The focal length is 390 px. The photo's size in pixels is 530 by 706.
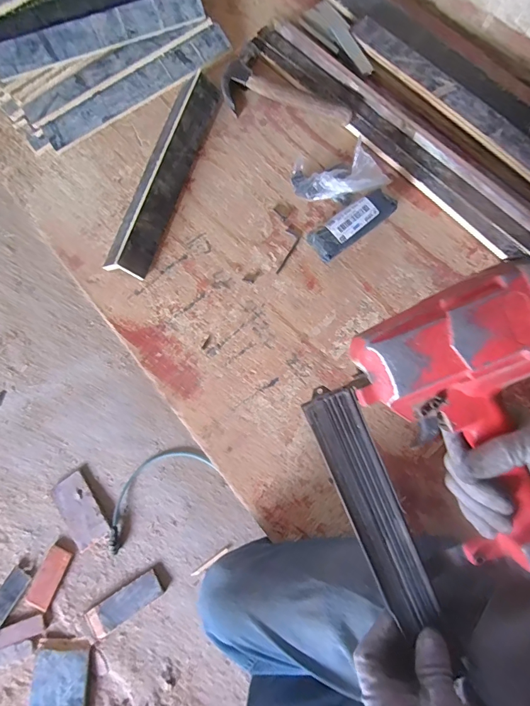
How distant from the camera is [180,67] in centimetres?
70.7

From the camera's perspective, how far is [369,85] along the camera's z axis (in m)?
0.65

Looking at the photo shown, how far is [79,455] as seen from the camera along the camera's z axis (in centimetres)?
121.3

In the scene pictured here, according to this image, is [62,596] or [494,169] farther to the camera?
[62,596]

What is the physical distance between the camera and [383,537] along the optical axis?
0.34 meters

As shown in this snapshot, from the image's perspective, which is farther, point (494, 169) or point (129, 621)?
point (129, 621)

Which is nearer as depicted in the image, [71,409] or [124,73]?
[124,73]

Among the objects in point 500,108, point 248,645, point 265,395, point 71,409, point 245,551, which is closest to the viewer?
point 248,645

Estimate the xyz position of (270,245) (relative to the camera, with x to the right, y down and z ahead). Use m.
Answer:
(0.010, -0.172, 0.621)

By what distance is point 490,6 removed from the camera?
2.211ft

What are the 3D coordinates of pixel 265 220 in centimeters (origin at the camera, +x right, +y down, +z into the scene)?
(0.2, -21.6, 63.2)

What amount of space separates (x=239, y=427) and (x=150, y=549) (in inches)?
31.19

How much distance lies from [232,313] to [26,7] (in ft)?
2.06

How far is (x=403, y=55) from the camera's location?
65.5cm

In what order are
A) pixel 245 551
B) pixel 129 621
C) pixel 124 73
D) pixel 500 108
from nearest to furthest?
pixel 245 551 → pixel 500 108 → pixel 124 73 → pixel 129 621

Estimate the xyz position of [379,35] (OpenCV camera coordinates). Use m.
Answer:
(0.197, -0.546, 0.666)

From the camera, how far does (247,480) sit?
537 mm

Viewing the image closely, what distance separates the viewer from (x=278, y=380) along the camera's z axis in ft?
1.86

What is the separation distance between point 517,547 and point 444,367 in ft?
0.55

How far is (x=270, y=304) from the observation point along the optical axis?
59.6 cm

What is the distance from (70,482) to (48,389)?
31.1 centimetres

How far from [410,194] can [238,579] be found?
2.014 ft

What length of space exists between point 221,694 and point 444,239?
4.033ft
